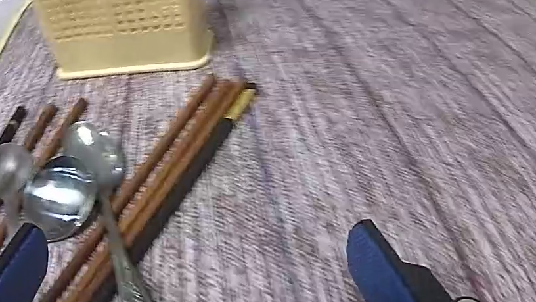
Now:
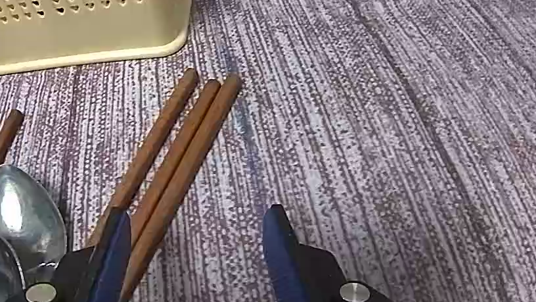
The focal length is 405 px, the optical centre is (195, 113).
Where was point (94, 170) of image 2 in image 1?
[143, 132]
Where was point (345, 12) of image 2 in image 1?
[323, 42]
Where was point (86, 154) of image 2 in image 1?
[137, 124]
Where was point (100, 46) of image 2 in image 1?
[148, 60]
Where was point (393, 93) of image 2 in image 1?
[352, 88]
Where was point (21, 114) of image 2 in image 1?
[86, 102]
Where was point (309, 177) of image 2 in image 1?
[290, 133]
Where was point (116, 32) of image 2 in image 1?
[160, 50]
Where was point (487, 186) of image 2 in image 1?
[418, 139]
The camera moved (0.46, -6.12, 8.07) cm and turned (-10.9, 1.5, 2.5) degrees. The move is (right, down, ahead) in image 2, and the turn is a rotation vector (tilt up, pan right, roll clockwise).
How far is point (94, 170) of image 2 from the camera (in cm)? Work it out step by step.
Same point in image 1: (143, 132)
Lens distortion: small
Without the rotation = (143, 132) rotated by (10.9, -1.5, -2.5) degrees = (131, 57)
Disparity in y = 57 - 170 = -113 px
Pixels from centre = 57 - 113 = -56 px
Depth = (focal length * move down - pixels from centre * move ahead) / disparity = (405 * (-6.12) - (-56) * 8.07) / (-113) = (-2478.6 - (-451.92)) / (-113) = -2026.68 / (-113) = 17.9 cm
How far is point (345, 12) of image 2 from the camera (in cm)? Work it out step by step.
Same point in image 1: (323, 42)
Lens distortion: too large to triangulate
Depth: about 22.0 cm
